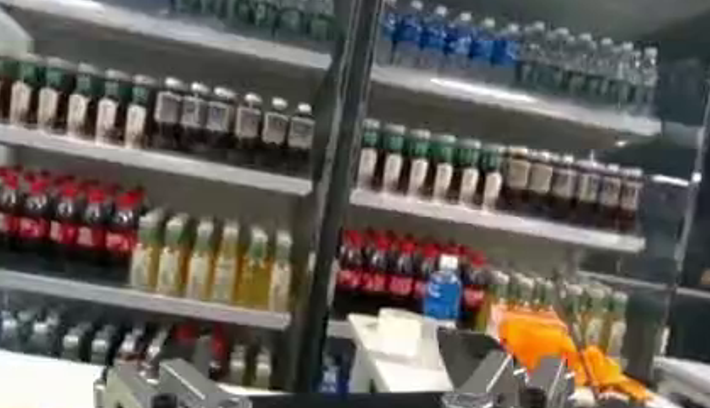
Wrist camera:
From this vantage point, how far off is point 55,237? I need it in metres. 1.4m.
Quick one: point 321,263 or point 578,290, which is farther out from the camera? Point 578,290.
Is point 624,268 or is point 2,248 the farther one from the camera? Point 624,268.
